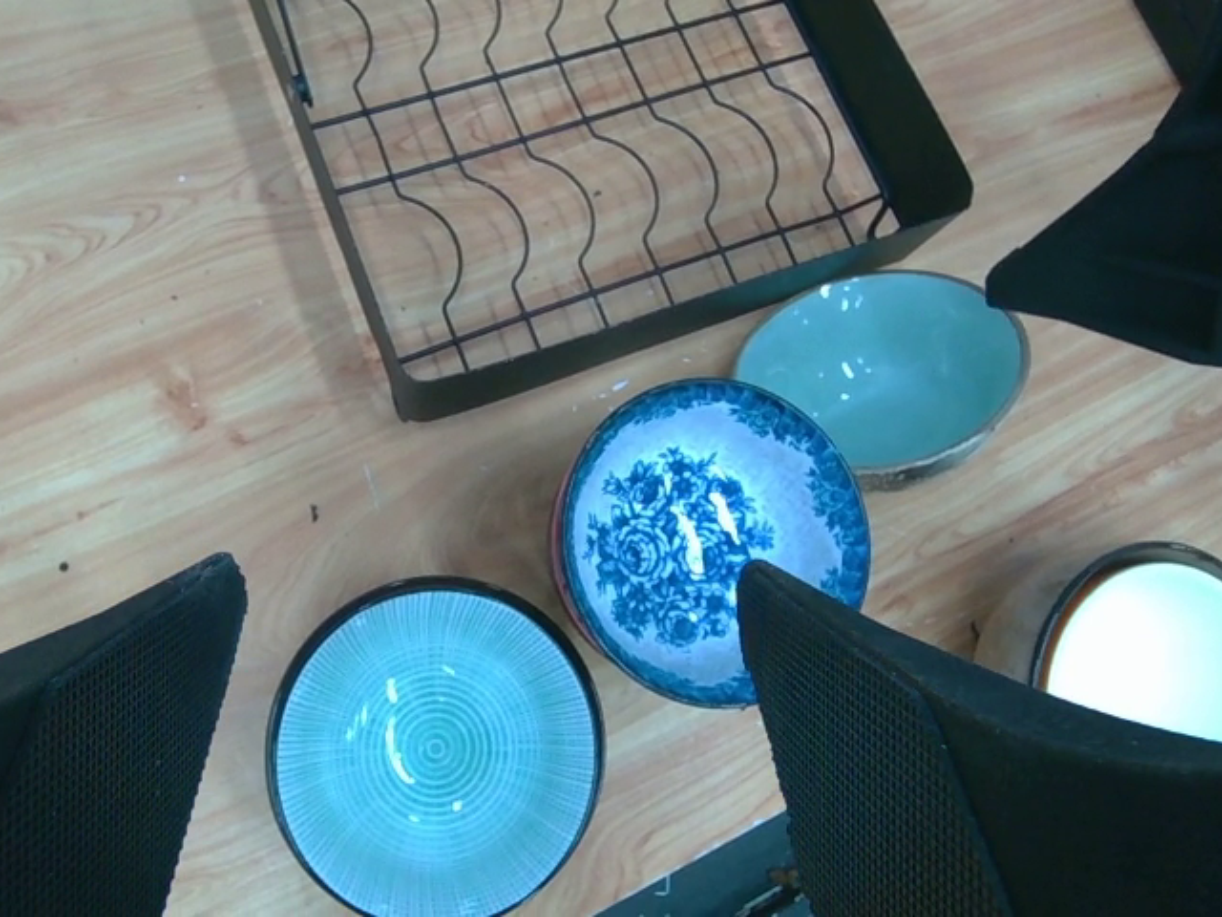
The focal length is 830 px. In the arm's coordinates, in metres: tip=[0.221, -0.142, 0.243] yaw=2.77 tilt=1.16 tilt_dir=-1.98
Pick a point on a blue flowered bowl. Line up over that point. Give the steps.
Blue flowered bowl: pixel (709, 535)
Going straight down, the gripper lands at: (447, 641)
Gap right in the picture ≈ 0.105 m
Gap up in the picture ≈ 0.046 m
Picture right, in the arm's axes = (cos(yaw), sin(yaw)) = (cos(2.77), sin(2.77)) = (-0.932, 0.363)
Picture up, in the arm's axes = (-sin(yaw), cos(yaw)) = (-0.363, -0.932)
Move = gap right · picture right + gap up · picture up = 0.105 · (-0.932, 0.363) + 0.046 · (-0.363, -0.932) = (-0.115, -0.005) m
Target = tip + move = (0.221, -0.142) + (-0.115, -0.005) = (0.106, -0.147) m
Distance to move = √((-0.115)² + (-0.005)²) = 0.115 m
Lined up to begin with (within 0.02 m)? 0.115 ≥ 0.02, so no
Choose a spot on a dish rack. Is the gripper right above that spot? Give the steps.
Dish rack: pixel (909, 107)
Going straight down, the gripper lands at: (447, 641)
Gap right in the picture ≈ 0.217 m
Gap up in the picture ≈ 0.263 m
Picture right, in the arm's axes = (cos(yaw), sin(yaw)) = (cos(2.77), sin(2.77)) = (-0.932, 0.363)
Picture up, in the arm's axes = (-sin(yaw), cos(yaw)) = (-0.363, -0.932)
Move = gap right · picture right + gap up · picture up = 0.217 · (-0.932, 0.363) + 0.263 · (-0.363, -0.932) = (-0.298, -0.166) m
Target = tip + move = (0.221, -0.142) + (-0.298, -0.166) = (-0.077, -0.308) m
Distance to move = √((-0.298)² + (-0.166)²) = 0.341 m
Lined up (within 0.02 m)? 0.341 ≥ 0.02, so no
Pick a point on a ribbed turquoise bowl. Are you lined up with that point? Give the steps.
Ribbed turquoise bowl: pixel (436, 744)
Going straight down, the gripper lands at: (447, 641)
Gap right in the picture ≈ -0.002 m
Gap up in the picture ≈ -0.037 m
Picture right, in the arm's axes = (cos(yaw), sin(yaw)) = (cos(2.77), sin(2.77)) = (-0.932, 0.363)
Picture up, in the arm's axes = (-sin(yaw), cos(yaw)) = (-0.363, -0.932)
Move = gap right · picture right + gap up · picture up = -0.002 · (-0.932, 0.363) + (-0.037) · (-0.363, -0.932) = (0.015, 0.034) m
Target = tip + move = (0.221, -0.142) + (0.015, 0.034) = (0.236, -0.108) m
Distance to move = √(0.015² + 0.034²) = 0.037 m
Lined up (within 0.02 m)? 0.037 ≥ 0.02, so no
